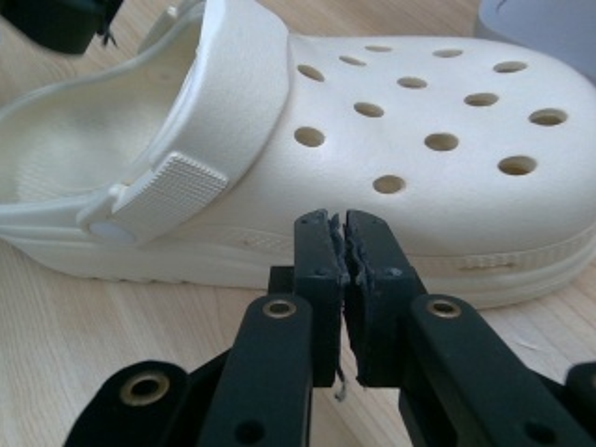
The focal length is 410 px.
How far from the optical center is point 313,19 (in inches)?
10.13

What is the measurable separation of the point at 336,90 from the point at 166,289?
12.4cm

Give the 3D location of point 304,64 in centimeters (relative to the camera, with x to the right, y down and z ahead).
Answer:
(0.2, -4.7, 11.8)

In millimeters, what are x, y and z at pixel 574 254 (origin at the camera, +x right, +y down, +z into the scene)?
(93, 10, 134)

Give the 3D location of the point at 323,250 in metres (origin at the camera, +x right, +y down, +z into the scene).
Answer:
(0.005, 0.006, 0.084)

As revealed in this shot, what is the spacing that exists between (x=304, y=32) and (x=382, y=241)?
0.208 meters

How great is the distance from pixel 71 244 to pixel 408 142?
0.141 m

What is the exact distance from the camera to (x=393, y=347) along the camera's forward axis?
0.248 ft

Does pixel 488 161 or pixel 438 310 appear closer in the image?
pixel 438 310

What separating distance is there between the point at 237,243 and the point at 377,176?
6.0 centimetres

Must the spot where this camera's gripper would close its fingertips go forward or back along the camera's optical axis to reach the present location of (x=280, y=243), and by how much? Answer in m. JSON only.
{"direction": "forward", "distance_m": 0.020}

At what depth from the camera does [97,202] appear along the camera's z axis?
0.437 ft

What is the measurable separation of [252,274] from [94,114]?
10.9cm

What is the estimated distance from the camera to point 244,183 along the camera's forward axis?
0.125 metres

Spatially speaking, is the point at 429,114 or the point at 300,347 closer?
the point at 300,347

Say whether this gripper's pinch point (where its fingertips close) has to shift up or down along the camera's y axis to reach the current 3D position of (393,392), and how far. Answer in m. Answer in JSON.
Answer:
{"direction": "down", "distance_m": 0.057}

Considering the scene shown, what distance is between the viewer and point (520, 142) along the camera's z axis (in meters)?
0.106

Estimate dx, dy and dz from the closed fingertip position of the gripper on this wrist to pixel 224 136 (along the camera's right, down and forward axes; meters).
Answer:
(-0.031, -0.031, 0.002)

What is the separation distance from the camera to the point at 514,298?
15.0 centimetres

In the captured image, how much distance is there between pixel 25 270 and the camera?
0.208 m

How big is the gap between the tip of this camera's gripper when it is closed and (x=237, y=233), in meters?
0.037

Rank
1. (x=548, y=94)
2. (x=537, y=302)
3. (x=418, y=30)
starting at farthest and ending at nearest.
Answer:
(x=418, y=30) → (x=537, y=302) → (x=548, y=94)

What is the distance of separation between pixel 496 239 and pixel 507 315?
0.049m

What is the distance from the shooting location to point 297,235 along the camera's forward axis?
90 millimetres

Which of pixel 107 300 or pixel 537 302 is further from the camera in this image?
pixel 107 300

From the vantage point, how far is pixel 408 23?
0.787 ft

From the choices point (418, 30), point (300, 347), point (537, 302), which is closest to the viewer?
point (300, 347)
